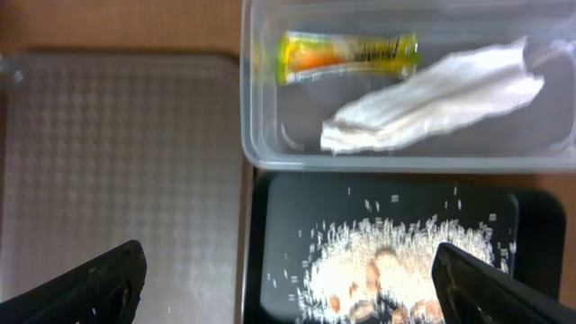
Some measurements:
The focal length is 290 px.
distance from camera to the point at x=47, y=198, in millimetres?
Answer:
The point at x=47, y=198 appears at a camera distance of 323 mm.
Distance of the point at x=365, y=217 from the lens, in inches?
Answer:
Looking through the camera, the point at x=365, y=217 is about 11.7 in away.
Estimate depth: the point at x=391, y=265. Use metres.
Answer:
Along the camera's viewing axis, the point at x=391, y=265 is 0.293 m out.
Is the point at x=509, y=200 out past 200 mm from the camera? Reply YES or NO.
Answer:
YES.
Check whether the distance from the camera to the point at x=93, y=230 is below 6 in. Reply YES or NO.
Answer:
NO.
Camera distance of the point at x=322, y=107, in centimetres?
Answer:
In this image, the depth of the point at x=322, y=107 is roughly 29.7 cm.
